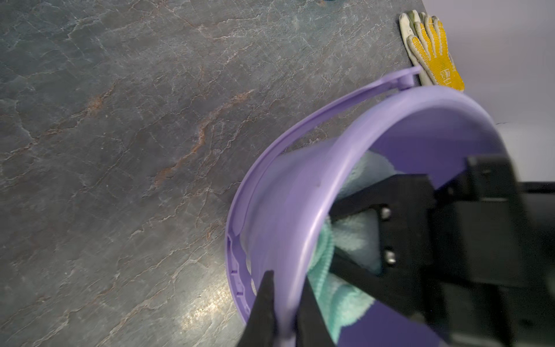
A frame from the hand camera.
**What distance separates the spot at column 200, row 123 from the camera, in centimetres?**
Maybe 25.6 cm.

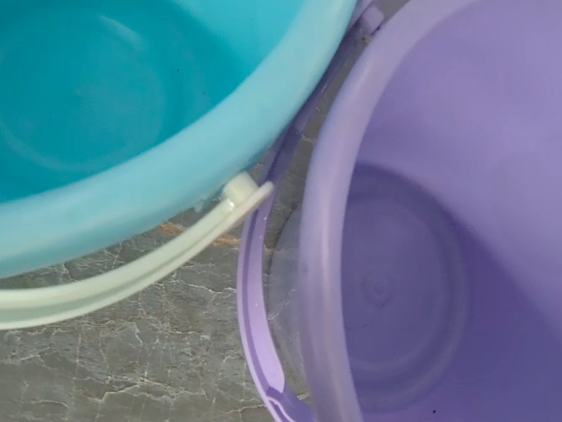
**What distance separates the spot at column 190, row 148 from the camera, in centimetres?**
Maybe 9.1 cm.

